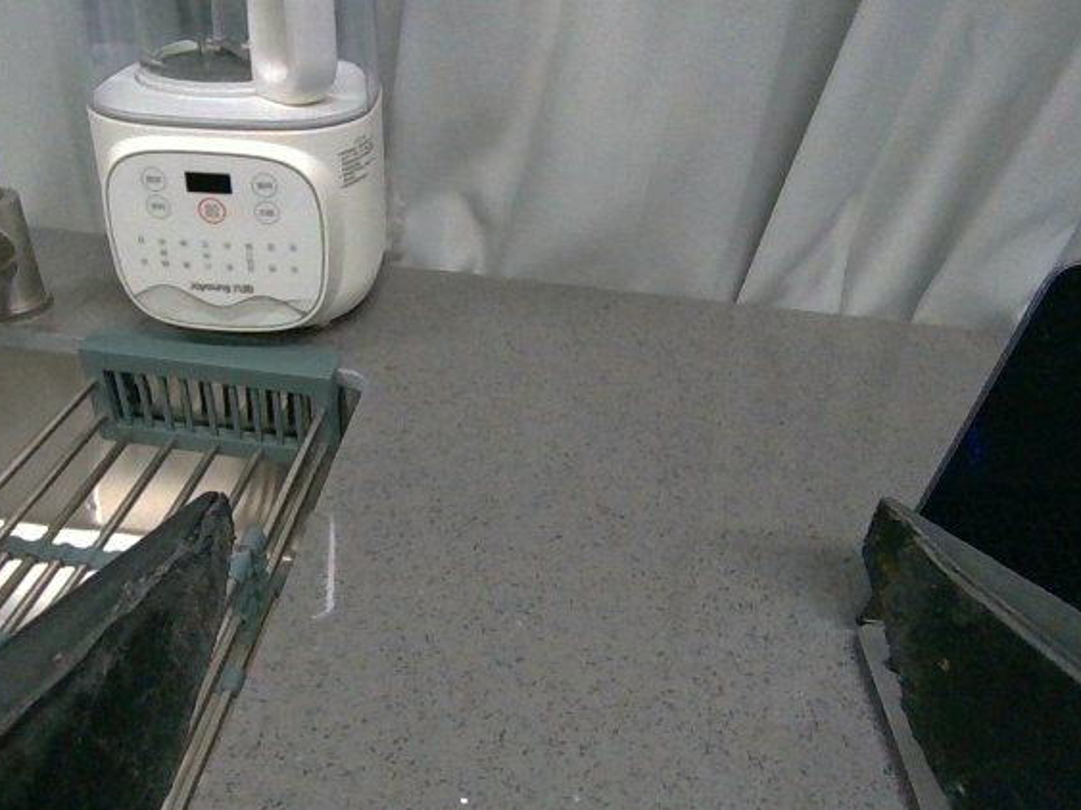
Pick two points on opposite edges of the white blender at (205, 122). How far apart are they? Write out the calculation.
Actual size: about 19.1 cm
Endpoints: (93, 130), (379, 112)
Apparent size = sqrt((379 - 93)^2 + (130 - 112)^2) = 287 px
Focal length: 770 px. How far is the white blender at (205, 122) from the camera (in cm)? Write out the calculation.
Depth = focal length * actual size / apparent size = 770 * 19.1 / 287 = 51.2 cm
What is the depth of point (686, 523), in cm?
45.6
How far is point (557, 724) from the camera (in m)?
0.341
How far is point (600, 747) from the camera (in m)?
0.333
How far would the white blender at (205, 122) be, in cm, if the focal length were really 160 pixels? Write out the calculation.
Depth = focal length * actual size / apparent size = 160 * 19.1 / 287 = 10.6 cm
